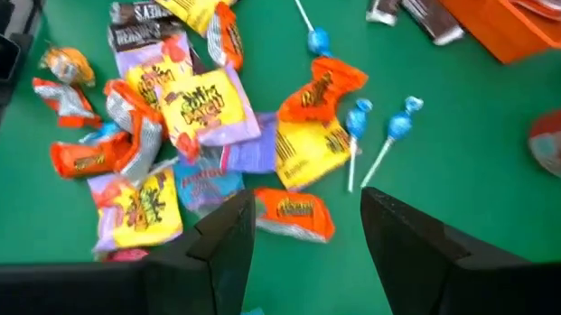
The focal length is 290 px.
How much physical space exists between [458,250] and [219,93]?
23.2cm

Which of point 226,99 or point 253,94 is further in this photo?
point 253,94

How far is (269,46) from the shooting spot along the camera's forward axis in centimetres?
30.2

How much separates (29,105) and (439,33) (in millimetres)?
421

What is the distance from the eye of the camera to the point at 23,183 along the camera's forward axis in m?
0.281

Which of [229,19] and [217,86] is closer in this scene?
[217,86]

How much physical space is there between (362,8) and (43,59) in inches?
13.15

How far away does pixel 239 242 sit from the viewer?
82 millimetres

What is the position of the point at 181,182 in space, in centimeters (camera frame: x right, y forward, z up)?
(-9.1, 26.7, -2.3)

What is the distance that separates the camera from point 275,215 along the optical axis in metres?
0.249

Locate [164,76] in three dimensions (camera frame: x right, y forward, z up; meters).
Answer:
(-0.112, 0.282, 0.079)

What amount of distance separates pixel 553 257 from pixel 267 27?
33.7 centimetres

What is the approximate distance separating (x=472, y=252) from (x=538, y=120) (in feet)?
0.945

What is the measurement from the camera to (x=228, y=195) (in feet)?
0.835

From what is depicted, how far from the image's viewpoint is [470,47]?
0.294m

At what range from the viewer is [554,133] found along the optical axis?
0.241 meters

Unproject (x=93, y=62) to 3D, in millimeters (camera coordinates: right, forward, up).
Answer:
(-197, 305, 100)

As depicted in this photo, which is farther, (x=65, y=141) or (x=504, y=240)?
(x=65, y=141)

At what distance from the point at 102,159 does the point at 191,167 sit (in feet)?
0.260

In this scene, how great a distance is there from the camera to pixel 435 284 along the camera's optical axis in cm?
6.4

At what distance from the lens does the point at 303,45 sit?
0.301 metres
